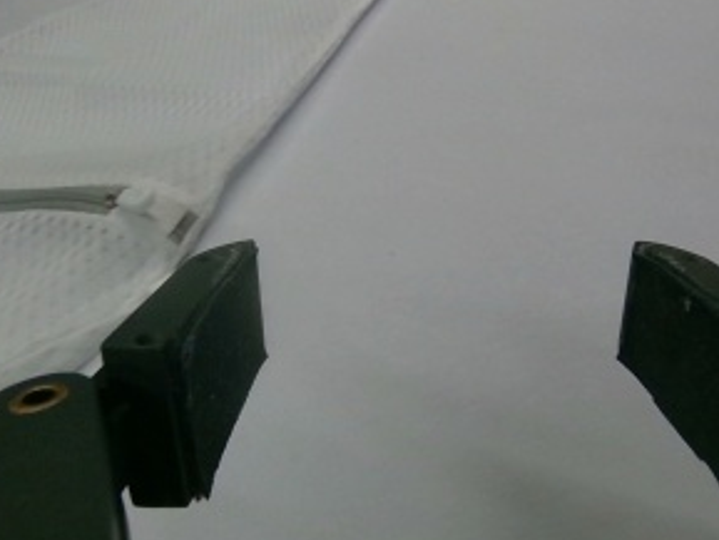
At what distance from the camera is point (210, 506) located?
144 mm

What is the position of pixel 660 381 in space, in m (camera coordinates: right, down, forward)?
(0.050, 0.019, 0.086)

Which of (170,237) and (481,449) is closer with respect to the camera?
(481,449)

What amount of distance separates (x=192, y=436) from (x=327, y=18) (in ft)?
1.187

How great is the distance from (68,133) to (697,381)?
342 mm

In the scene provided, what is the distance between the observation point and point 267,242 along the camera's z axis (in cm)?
21.7

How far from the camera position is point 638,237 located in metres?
0.176

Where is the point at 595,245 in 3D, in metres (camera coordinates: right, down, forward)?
(0.081, -0.008, 0.178)

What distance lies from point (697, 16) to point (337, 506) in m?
0.311

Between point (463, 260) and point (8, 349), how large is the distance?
165 mm

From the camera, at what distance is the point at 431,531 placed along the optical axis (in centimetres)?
12.6

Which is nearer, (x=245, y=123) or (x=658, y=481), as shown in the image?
(x=658, y=481)

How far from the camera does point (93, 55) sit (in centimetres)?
41.3

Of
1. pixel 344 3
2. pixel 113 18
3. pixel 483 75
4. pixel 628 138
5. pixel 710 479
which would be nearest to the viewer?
pixel 710 479

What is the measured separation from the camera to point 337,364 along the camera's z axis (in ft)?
0.546

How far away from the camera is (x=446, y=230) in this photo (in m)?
0.199

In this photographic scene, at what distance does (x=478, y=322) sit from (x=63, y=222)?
7.69 inches

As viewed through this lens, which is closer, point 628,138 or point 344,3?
point 628,138

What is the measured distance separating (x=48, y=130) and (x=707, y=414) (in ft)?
1.182

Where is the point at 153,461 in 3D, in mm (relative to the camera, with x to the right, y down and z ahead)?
(-26, 24, 72)

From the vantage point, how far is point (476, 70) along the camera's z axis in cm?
28.4

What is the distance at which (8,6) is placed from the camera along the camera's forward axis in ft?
1.897

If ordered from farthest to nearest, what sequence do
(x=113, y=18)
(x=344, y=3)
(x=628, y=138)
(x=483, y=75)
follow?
(x=113, y=18) > (x=344, y=3) > (x=483, y=75) > (x=628, y=138)
